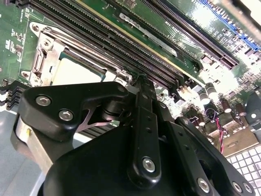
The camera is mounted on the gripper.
Question: Along the viewing direction, how far away is the cpu at <75, 73>?
a: 0.148 m
b: 0.103 m
c: 0.072 m
d: 0.051 m
Answer: a

Question: Which of pixel <25, 39> and pixel <140, 106> is at the front, depth-wise?
a: pixel <140, 106>
b: pixel <25, 39>
Answer: a

Question: From this vantage point, how far off is pixel <39, 79>?
a: 0.084 m
b: 0.044 m
c: 0.160 m
d: 0.023 m
Answer: c

